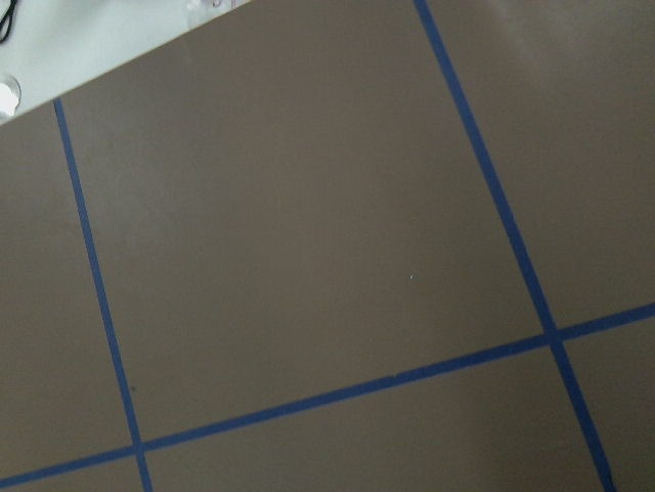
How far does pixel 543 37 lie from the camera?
0.40 m

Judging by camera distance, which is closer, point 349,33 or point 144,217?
point 349,33

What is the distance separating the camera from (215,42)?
1.587 feet

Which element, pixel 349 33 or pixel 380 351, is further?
pixel 349 33

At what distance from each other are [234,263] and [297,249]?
65mm

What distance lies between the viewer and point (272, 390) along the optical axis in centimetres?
44.2

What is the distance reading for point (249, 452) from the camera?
0.44 m

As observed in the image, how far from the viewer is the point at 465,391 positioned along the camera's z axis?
40.0 centimetres

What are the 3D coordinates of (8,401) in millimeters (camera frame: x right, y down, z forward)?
(-348, 167, 516)

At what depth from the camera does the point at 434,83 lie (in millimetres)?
425

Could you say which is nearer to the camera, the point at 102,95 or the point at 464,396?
the point at 464,396

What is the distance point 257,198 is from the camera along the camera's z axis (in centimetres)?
46.0

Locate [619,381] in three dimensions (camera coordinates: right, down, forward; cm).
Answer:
(22.9, 10.5, 37.1)

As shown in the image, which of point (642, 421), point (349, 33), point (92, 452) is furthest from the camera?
point (92, 452)

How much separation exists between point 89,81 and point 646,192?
551 mm

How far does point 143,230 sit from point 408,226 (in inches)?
10.64

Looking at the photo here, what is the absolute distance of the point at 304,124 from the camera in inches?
17.85

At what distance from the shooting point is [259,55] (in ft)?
1.54

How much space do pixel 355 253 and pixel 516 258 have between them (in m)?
0.14

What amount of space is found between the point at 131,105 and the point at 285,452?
0.39 m

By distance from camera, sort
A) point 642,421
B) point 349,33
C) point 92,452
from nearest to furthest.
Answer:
point 642,421 < point 349,33 < point 92,452

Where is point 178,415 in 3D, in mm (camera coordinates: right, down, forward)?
(-146, 164, 464)

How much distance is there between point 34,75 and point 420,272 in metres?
0.62
